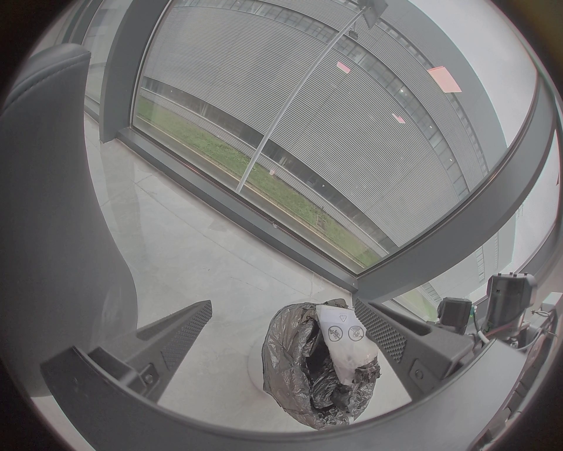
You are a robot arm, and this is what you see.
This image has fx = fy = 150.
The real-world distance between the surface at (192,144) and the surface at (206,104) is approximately 16.4 cm.
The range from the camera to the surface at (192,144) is 49.4 cm.
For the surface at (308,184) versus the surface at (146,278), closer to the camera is the surface at (146,278).
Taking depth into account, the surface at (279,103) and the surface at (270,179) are 25.2 cm apart.
